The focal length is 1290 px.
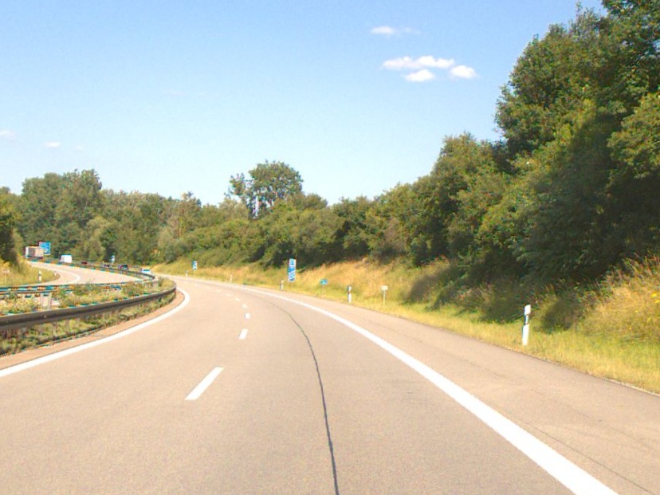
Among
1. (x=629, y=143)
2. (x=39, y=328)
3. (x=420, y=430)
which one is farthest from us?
(x=629, y=143)

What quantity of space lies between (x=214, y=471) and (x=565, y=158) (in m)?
41.9

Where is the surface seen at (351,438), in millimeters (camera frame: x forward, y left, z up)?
(12644, -220, -1795)

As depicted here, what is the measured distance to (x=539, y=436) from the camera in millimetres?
12736

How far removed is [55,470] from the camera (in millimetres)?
10544

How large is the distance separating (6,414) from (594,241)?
3256 centimetres

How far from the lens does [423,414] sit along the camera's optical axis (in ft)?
48.4

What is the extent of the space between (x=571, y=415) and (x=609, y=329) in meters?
22.9

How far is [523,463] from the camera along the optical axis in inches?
428

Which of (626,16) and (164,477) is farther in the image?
(626,16)

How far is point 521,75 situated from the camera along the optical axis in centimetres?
6384

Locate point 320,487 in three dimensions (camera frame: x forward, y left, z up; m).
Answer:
(9.61, 0.07, -1.71)

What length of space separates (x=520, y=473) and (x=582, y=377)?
10.6 metres

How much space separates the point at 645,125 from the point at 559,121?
84.9 feet

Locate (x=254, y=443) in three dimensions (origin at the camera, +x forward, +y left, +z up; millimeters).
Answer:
(12179, 713, -1771)

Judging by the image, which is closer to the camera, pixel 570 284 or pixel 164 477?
pixel 164 477

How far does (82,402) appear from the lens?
53.8 feet

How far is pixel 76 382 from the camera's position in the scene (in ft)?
63.2

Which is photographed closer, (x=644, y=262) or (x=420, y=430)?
(x=420, y=430)

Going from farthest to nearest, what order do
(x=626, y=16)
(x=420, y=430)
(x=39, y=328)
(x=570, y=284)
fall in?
(x=570, y=284), (x=626, y=16), (x=39, y=328), (x=420, y=430)

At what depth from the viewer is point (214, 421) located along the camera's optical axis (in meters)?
14.1

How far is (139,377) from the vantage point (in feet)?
67.3

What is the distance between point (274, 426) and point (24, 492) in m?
4.49
